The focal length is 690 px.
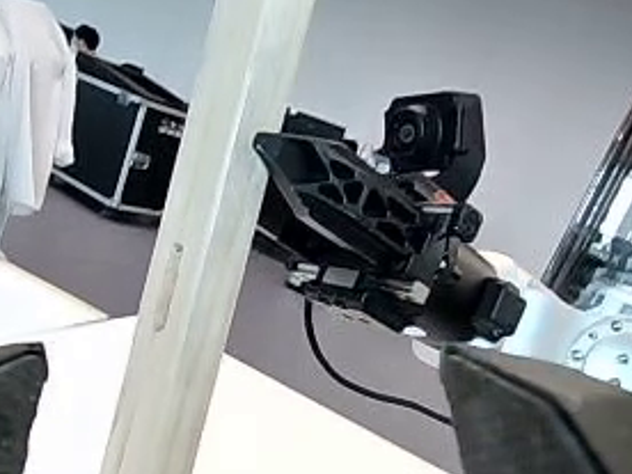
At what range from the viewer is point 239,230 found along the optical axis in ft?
0.816

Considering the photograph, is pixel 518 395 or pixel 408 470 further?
pixel 408 470

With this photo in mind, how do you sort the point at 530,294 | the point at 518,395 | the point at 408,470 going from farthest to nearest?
the point at 408,470
the point at 530,294
the point at 518,395

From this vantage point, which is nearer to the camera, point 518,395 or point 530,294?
point 518,395

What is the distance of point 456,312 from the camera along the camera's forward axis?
0.304 m

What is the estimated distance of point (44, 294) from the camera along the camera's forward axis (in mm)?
882

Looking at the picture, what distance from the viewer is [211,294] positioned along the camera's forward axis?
0.246 metres

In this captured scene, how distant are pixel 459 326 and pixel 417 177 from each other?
69 mm

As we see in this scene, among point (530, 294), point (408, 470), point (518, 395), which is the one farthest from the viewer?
point (408, 470)

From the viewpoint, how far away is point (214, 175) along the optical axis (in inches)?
9.84

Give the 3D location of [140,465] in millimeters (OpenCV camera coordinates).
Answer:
(-71, 93, 268)

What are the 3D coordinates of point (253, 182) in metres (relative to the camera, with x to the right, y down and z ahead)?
(-0.023, -0.019, 0.253)

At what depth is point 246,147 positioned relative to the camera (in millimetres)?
251

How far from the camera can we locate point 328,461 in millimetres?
716

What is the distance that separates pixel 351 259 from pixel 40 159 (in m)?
2.073

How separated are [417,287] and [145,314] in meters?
0.110

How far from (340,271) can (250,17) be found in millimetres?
101

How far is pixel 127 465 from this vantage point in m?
0.271

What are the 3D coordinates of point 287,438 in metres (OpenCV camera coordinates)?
(-0.030, 0.220, 0.735)

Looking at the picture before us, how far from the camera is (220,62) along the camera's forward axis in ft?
0.883

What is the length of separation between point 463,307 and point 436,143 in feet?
0.232
